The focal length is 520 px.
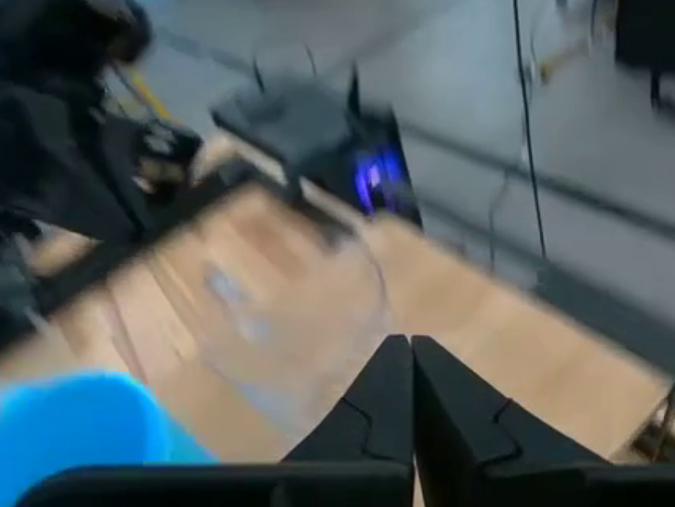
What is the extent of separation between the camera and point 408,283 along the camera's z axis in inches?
12.27

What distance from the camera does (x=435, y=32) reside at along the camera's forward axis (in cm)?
305.0

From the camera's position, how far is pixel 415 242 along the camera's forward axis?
338 mm

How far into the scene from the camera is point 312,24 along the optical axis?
3714 millimetres

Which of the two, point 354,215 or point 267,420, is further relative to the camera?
point 354,215

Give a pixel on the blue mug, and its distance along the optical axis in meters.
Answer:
(38, 439), 0.190 meters

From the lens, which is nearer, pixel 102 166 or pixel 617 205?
pixel 102 166

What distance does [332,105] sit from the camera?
1.170 metres

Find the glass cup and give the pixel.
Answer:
(286, 321)

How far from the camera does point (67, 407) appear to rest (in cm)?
19.1

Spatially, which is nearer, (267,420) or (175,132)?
(267,420)

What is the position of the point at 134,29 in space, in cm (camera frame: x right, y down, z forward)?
(-10.9, -12.1, 28.8)

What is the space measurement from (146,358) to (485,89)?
7.434 feet

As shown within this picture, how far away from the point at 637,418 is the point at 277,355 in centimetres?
18.7

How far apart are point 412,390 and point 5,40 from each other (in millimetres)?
283

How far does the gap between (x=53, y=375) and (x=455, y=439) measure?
23.59 inches

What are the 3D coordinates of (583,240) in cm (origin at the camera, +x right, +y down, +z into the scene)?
(78.8, -4.1, 160.3)

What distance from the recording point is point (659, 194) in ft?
5.381

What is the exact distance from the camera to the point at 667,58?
195.1cm
